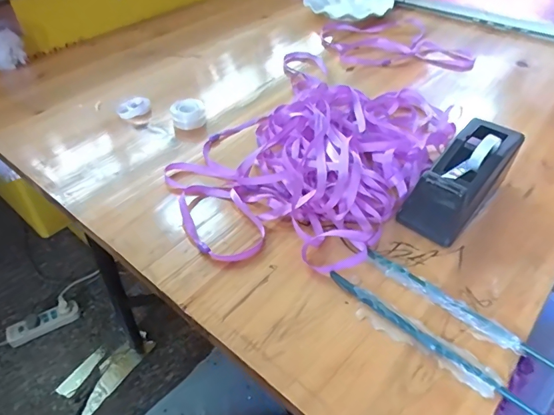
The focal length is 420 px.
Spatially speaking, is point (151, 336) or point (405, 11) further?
point (151, 336)

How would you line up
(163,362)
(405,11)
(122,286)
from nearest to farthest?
(405,11) < (163,362) < (122,286)

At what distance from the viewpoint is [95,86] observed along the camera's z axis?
66.7 centimetres

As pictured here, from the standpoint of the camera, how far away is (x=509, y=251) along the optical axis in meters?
0.441

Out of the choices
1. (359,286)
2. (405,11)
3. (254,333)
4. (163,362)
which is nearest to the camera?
(254,333)

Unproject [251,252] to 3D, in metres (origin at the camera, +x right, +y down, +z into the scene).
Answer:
(-0.028, 0.046, 0.429)

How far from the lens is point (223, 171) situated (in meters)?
0.524

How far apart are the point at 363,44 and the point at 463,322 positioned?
1.903 feet

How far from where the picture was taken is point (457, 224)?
16.69 inches

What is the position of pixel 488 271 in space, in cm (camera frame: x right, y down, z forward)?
(20.1, 6.1, 42.1)

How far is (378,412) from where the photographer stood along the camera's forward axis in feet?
1.040

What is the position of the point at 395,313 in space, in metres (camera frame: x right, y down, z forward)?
(0.101, 0.091, 0.373)

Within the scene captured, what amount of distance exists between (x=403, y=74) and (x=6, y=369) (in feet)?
3.798

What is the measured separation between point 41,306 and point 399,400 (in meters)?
1.124

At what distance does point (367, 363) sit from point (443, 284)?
4.66 inches

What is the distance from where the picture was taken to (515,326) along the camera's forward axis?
38.2 centimetres

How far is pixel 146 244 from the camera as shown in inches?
16.48

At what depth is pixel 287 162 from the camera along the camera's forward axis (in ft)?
1.559

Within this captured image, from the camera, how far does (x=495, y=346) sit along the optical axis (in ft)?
1.195

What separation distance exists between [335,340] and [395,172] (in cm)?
20.3

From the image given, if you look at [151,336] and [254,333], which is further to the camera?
[151,336]

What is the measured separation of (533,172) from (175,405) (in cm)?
53.7

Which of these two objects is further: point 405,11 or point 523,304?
point 405,11
